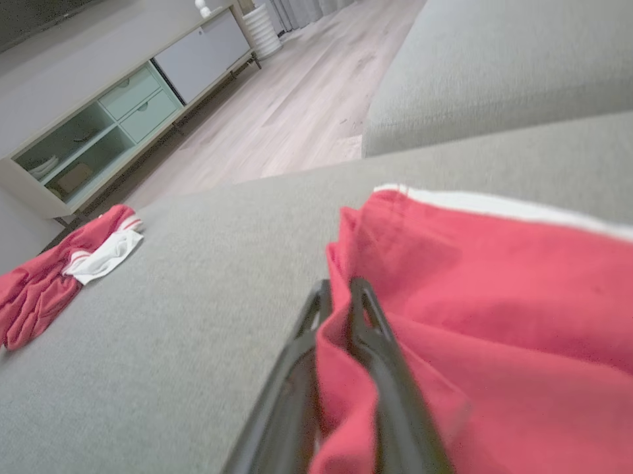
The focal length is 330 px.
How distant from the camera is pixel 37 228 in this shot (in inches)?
75.06

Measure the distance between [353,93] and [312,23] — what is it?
2284 millimetres

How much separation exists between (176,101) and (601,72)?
2377 mm

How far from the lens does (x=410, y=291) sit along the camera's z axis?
14.6 centimetres

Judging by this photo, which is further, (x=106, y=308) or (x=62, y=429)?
(x=106, y=308)

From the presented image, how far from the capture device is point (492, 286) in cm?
13.2

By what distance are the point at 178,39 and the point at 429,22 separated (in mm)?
2146

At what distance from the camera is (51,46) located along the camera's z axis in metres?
1.973

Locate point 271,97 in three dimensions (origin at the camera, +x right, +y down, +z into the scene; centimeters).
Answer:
(-28.2, -87.8, 214.1)

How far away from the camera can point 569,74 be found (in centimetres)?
35.2

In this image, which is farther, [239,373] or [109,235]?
[109,235]

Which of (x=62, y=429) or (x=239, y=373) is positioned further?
(x=62, y=429)

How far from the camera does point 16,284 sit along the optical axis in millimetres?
417

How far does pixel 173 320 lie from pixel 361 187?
20.2 cm

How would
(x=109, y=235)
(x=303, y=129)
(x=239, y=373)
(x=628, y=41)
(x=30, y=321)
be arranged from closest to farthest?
(x=239, y=373) < (x=628, y=41) < (x=30, y=321) < (x=109, y=235) < (x=303, y=129)

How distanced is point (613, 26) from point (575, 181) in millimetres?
312

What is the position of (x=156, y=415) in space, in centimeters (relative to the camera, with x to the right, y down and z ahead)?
(-10.9, 12.2, 21.7)

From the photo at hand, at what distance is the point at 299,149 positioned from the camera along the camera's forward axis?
4.666ft

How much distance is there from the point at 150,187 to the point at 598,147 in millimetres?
2104

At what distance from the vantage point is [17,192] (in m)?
1.764

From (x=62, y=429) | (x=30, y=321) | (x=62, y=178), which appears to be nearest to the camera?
(x=62, y=429)

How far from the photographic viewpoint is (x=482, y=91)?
40.6cm

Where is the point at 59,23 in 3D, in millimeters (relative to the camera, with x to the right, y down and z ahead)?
(-1480, -1232, 1967)
